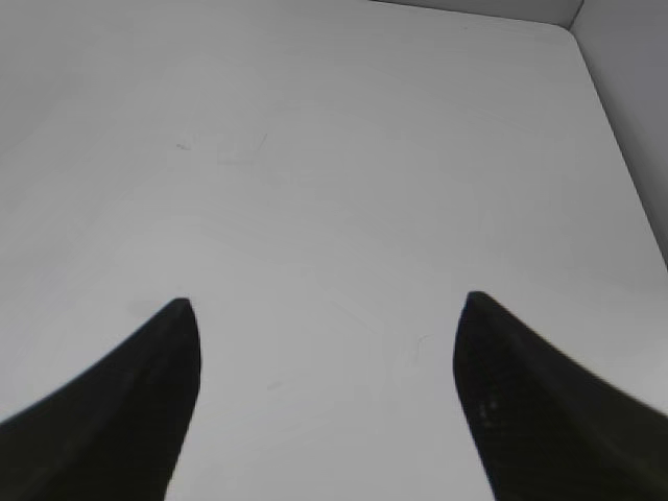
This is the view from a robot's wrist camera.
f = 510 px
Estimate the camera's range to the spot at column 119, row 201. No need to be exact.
40 cm
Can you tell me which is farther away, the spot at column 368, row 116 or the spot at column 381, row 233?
the spot at column 368, row 116
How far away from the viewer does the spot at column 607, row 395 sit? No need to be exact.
8 cm
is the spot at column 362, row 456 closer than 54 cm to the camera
yes
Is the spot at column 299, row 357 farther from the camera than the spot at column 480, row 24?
no
